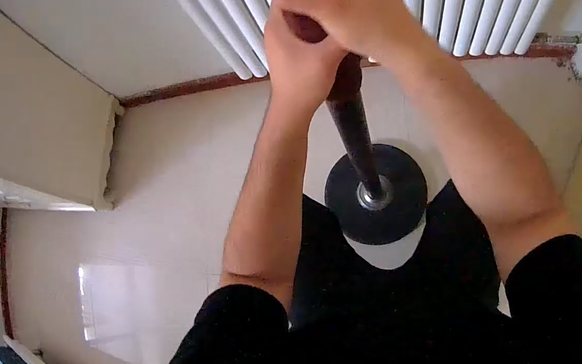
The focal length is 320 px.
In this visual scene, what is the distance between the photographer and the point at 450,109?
0.231 metres

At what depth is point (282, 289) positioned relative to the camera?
0.396 m

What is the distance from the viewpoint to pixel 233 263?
1.288 ft

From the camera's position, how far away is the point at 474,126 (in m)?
0.233

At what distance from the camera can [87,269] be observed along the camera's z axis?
97.50 inches

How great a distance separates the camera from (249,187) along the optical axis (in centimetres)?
36.2

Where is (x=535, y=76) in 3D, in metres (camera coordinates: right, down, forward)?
(0.932, -0.393, 0.926)

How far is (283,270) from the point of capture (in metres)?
0.389

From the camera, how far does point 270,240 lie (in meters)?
0.372

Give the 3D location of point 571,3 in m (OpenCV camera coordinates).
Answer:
(0.965, -0.615, 0.671)

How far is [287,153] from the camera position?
0.332 metres

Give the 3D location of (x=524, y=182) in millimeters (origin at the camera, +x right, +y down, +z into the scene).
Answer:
(219, 6, 248)
